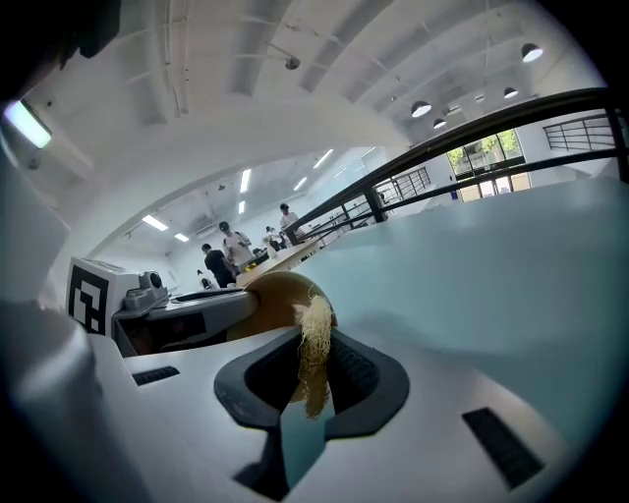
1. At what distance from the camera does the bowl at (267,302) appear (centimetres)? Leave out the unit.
14
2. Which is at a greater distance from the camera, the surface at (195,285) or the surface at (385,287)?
surface at (195,285)
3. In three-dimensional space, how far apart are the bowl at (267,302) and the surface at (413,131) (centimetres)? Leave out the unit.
732
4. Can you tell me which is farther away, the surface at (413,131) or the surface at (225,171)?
surface at (413,131)
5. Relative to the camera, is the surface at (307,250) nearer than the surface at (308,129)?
yes
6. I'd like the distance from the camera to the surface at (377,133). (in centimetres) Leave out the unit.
376
